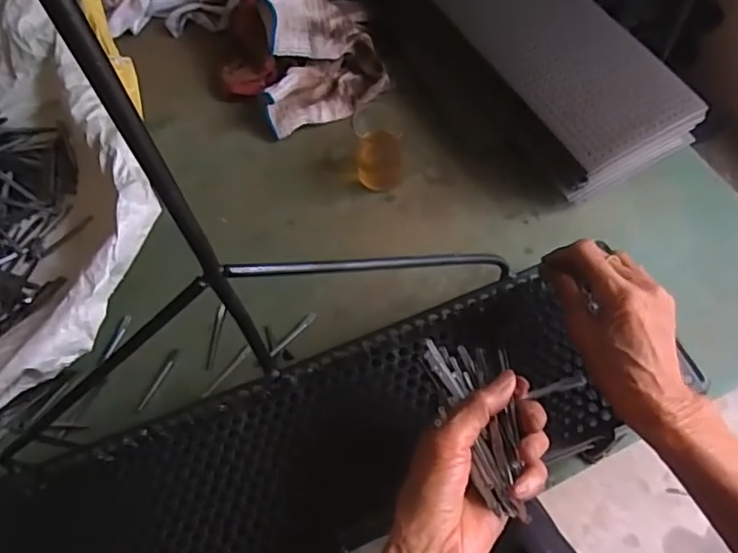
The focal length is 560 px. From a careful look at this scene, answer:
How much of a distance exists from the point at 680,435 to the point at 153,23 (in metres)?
0.781

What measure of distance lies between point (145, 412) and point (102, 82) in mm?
399

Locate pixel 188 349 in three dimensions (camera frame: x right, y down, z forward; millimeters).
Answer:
(-176, 71, 545)

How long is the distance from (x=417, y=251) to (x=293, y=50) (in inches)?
11.43

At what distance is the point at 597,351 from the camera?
0.386 meters

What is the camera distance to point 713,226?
54.3 cm

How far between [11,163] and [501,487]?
63.4 centimetres

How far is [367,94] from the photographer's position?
2.206 ft

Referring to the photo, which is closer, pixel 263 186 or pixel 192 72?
pixel 263 186

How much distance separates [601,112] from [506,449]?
0.379m

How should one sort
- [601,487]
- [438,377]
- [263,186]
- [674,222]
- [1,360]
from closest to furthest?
[438,377] < [1,360] < [674,222] < [263,186] < [601,487]

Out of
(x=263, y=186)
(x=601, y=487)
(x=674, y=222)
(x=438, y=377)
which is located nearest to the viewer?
(x=438, y=377)

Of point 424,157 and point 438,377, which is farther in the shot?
point 424,157

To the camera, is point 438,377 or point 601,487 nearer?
point 438,377

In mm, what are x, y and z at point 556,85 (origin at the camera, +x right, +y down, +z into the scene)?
(192, -196, 576)

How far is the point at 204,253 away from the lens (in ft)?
0.997

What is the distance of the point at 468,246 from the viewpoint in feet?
1.932

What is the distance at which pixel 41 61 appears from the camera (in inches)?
26.21

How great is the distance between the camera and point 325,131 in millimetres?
666

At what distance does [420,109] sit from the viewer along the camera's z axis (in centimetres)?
66.2

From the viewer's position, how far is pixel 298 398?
0.441 meters

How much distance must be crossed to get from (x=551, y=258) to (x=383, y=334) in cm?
14.5

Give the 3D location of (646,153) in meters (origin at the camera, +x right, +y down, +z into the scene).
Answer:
(0.280, -0.124, 0.567)
